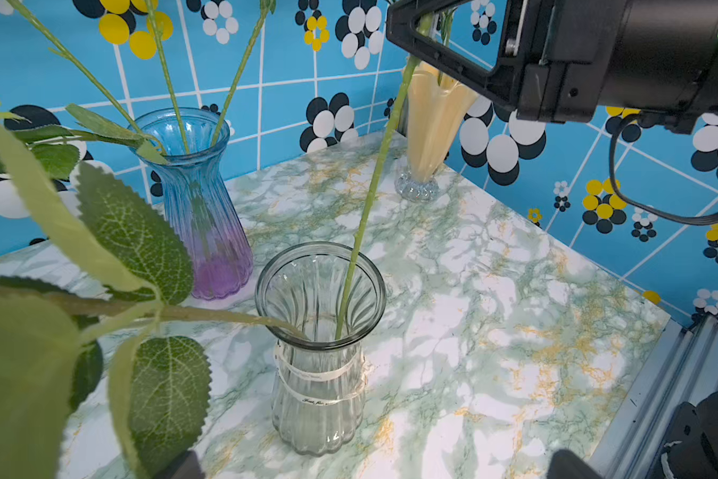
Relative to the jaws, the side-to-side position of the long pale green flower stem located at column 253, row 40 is 119 millimeters to the left.
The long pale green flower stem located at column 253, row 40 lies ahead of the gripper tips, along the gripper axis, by 367 millimeters.
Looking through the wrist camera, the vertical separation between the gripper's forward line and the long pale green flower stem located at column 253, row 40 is 117 millimeters up.
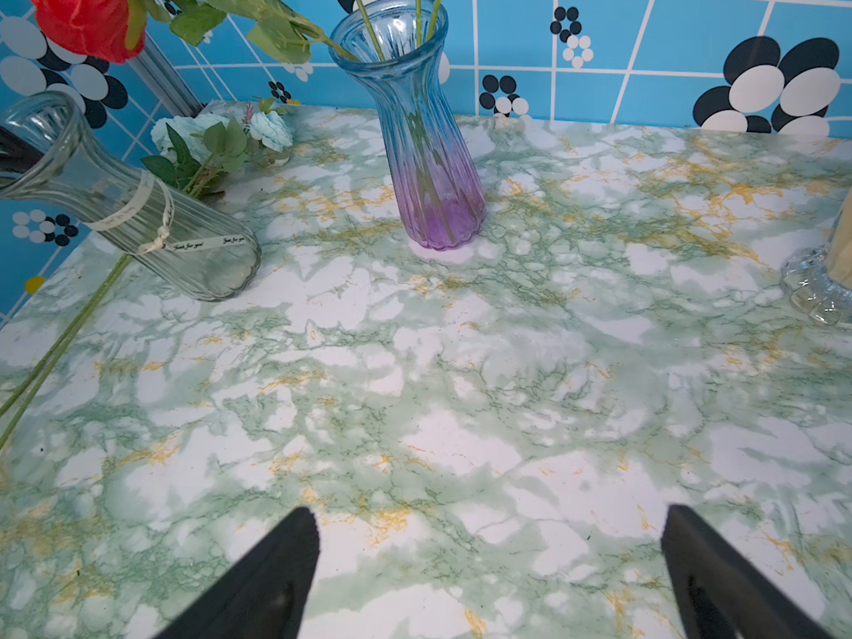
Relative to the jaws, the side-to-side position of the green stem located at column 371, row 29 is 97 millimeters to the left.
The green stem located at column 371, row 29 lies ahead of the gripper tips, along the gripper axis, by 335 millimeters.
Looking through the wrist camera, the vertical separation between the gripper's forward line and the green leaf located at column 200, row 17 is 137 millimeters up.
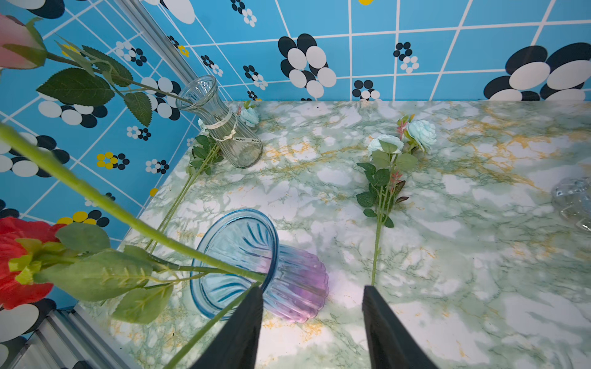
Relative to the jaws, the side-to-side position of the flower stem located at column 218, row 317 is 79 millimeters to the left.
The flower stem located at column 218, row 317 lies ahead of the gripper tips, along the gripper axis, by 49 millimeters.
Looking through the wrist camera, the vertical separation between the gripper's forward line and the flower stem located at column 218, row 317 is 93 millimeters down.
